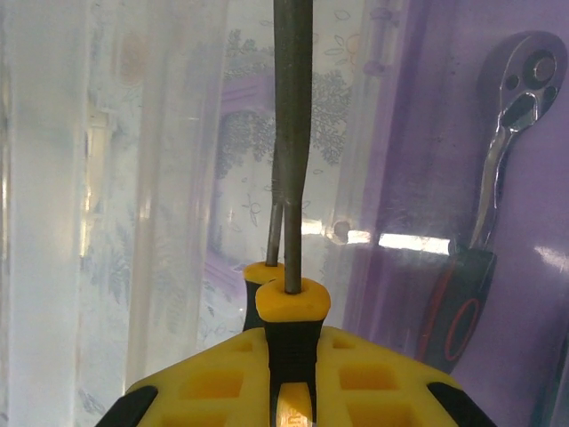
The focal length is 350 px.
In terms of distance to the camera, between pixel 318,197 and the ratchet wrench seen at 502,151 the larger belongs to pixel 318,197.
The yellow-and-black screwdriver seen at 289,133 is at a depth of 7.4cm.
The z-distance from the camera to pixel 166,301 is 25.7cm.
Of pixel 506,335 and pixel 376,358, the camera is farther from pixel 506,335.
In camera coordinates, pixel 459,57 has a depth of 15.3cm.
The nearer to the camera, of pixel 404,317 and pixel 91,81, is pixel 404,317.
